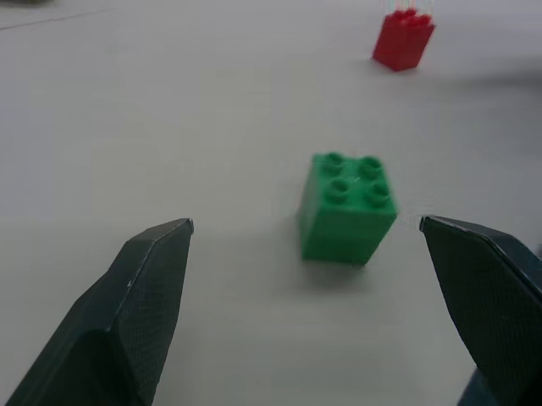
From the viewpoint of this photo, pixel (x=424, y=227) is 102 millimeters away.
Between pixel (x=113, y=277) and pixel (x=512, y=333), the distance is 78 millimeters.
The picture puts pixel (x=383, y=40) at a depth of 279 millimeters.
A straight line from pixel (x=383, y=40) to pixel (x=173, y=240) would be 273 millimeters long.
